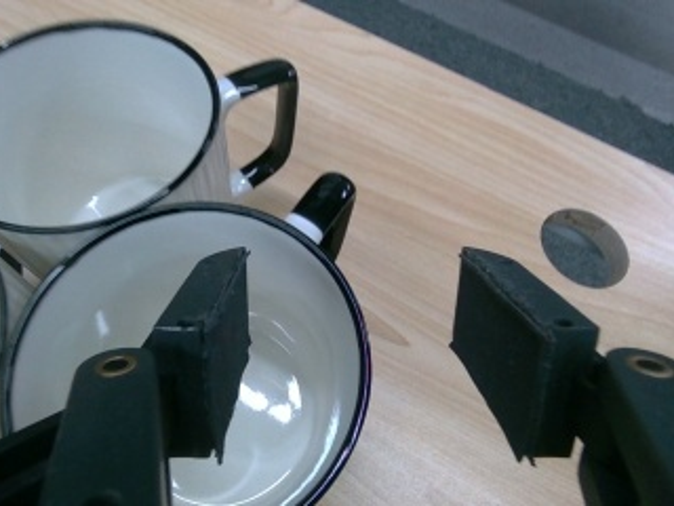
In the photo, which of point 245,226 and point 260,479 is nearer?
point 245,226

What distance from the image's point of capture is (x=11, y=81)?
0.149 metres

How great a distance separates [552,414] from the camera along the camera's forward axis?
73mm

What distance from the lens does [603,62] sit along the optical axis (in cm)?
127.1

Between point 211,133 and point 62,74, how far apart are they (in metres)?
0.067

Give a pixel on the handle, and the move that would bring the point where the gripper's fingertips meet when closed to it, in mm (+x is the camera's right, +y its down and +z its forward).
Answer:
(323, 211), offset (-8, -20, 37)

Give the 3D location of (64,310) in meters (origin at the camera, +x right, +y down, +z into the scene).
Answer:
(-0.071, 0.015, 0.115)

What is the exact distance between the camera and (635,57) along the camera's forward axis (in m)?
1.292

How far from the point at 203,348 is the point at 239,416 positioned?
0.137 metres

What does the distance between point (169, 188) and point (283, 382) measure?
0.352 ft

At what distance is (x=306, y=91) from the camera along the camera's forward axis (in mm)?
285

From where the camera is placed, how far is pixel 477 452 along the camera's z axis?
0.200 metres

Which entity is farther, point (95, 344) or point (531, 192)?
point (531, 192)

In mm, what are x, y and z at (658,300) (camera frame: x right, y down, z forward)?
(169, 25, 248)

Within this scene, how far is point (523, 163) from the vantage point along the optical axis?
281mm

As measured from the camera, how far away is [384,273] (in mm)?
234

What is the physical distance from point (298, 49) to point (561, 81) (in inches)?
44.88
